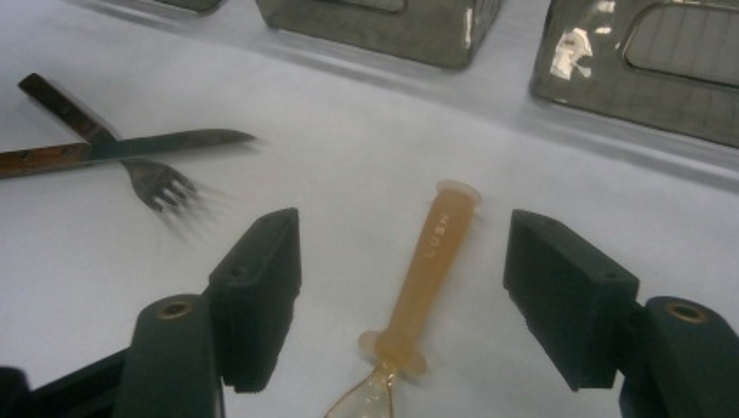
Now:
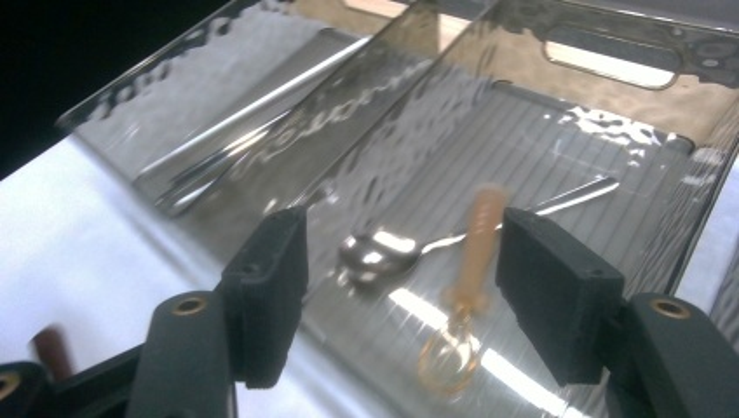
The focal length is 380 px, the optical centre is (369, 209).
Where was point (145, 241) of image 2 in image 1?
[113, 15]
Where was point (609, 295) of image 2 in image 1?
on the gripper
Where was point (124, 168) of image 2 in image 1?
out of view
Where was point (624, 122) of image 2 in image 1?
out of view
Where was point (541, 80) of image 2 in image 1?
out of view
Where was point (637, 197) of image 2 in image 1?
out of view
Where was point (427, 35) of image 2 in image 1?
out of view
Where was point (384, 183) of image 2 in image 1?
out of view
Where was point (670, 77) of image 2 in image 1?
out of view
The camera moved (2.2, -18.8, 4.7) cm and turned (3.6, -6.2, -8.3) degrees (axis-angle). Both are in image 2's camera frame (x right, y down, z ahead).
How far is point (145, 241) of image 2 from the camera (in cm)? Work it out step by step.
Same point in image 1: (113, 15)
Lens distortion: small
Without the rotation = (113, 15) rotated by (-3.6, 6.2, 8.3) degrees = (201, 26)
Parallax in y = 26 - 241 = -215 px
Pixels from centre = 26 - 209 = -183 px
Depth = (focal length * move down - pixels from centre * move ahead) / parallax = (380 * (-18.8) - (-183) * 4.7) / (-215) = (-7144 - (-860.1)) / (-215) = -6283.9 / (-215) = 29.2 cm
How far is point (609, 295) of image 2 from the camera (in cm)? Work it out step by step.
Same point in image 1: it moves with the camera, so can't triangulate
Estimated depth ≈ 6.9 cm
